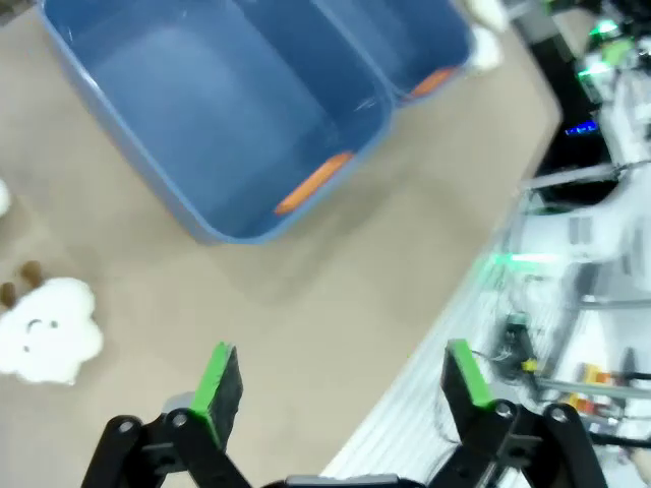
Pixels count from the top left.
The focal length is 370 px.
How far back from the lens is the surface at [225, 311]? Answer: 0.32 metres
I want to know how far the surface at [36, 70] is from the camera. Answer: 0.24 metres
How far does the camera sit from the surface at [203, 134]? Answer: 0.31 metres
